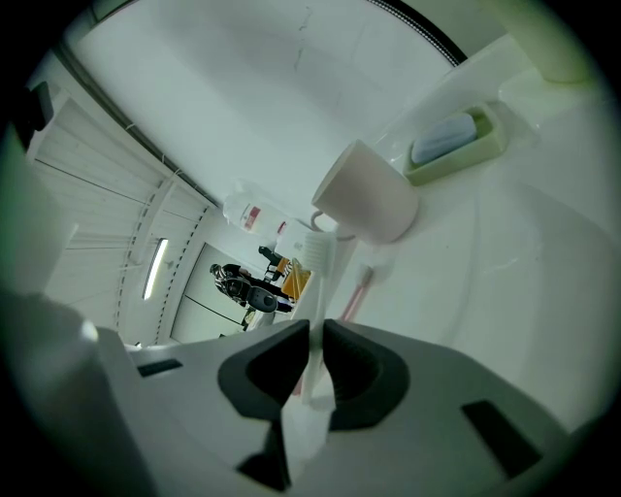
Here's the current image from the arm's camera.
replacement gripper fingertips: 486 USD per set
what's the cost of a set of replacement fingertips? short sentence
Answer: A set of replacement fingertips costs 486 USD.
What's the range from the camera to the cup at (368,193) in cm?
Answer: 11.5
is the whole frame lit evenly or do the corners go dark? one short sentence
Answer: The corners go dark, with a black vignette around the fisheye view.
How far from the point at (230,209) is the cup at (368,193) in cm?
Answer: 113.6
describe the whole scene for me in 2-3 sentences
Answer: A wrist or hand-held gripper with black fingertips is at a white sink-like surface, with a white toothbrush at its fingertips. A pale mug, a second brush with a pinkish handle and a green dish holding a bluish bar sit nearby. In the background there's a white-walled room with a bright strip light and a person in dark clothes.
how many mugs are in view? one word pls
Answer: One
